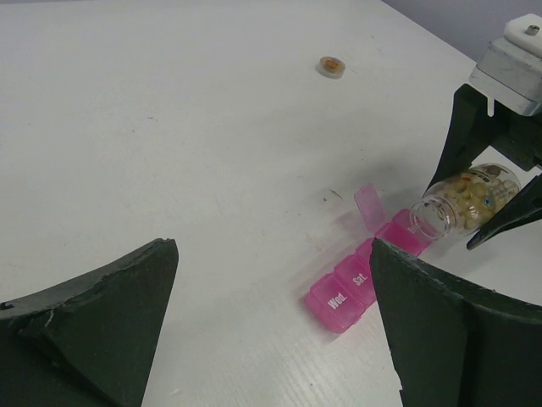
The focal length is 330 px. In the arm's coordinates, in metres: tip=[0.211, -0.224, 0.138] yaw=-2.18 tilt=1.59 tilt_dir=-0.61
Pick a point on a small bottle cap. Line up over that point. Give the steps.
Small bottle cap: at (332, 67)
Where the gripper would land: (238, 337)
Offset right in the picture ≈ 0.103 m
Offset up in the picture ≈ 0.387 m
Picture right, in the arm's axes = (cos(yaw), sin(yaw)) = (cos(-2.18), sin(-2.18)) = (-0.572, -0.820)
Picture up, in the arm's axes = (-sin(yaw), cos(yaw)) = (0.820, -0.572)
Move = offset right · picture right + offset up · picture up = 0.103 · (-0.572, -0.820) + 0.387 · (0.820, -0.572) = (0.258, -0.306) m
New position = tip + move = (0.211, -0.224) + (0.258, -0.306) = (0.469, -0.530) m
Length of the move = √(0.258² + (-0.306)²) = 0.400 m
Lined up before moving (within 0.02 m)? 0.400 ≥ 0.02, so no
